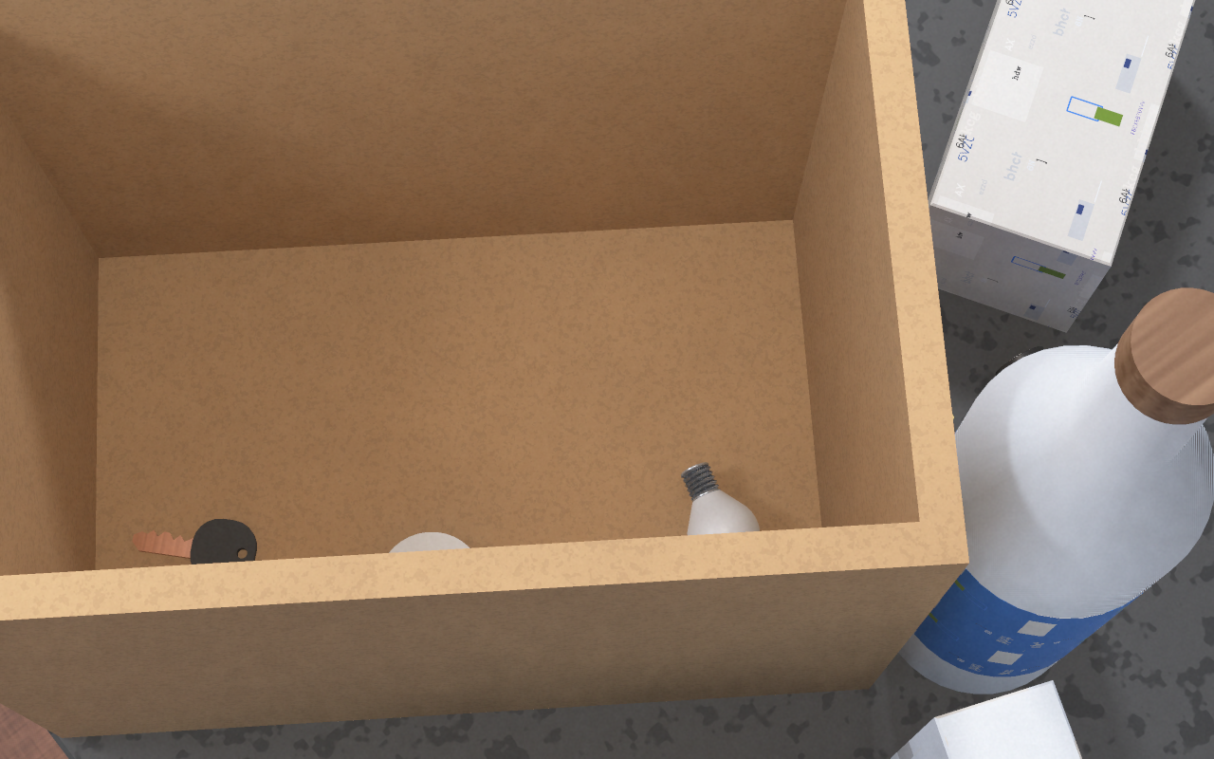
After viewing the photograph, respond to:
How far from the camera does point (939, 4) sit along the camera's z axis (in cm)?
87.3

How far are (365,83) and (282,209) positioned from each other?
11.4 centimetres

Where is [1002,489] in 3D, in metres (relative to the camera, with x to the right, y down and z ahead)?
(0.113, 0.031, 0.603)

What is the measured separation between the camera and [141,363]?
0.822m

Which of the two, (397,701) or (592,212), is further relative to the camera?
(592,212)

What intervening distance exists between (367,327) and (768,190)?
0.165 meters

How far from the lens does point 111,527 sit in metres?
0.802

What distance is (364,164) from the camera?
30.03 inches

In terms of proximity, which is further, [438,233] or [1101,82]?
[438,233]

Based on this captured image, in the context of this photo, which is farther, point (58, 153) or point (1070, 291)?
point (1070, 291)

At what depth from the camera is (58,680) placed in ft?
2.186

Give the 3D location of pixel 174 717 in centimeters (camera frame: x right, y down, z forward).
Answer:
(-15.4, 12.0, 75.2)

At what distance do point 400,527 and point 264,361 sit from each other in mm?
86

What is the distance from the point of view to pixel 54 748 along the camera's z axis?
5.557ft

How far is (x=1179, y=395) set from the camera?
1.669 ft

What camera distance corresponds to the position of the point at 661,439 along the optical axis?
0.814m

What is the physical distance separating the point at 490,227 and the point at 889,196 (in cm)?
25.2
